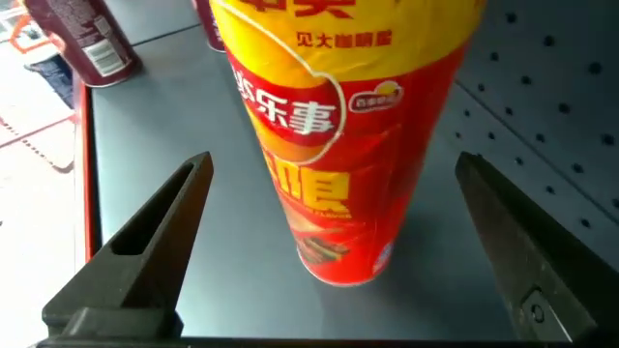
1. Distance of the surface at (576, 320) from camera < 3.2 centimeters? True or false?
false
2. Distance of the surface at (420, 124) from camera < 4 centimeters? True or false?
false
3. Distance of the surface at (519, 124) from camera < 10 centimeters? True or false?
false
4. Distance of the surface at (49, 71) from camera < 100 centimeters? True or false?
true
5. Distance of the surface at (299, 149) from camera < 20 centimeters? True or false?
true
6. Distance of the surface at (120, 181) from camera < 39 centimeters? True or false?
true
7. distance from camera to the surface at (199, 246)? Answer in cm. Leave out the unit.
23.0
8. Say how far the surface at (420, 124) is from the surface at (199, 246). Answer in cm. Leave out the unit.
18.9
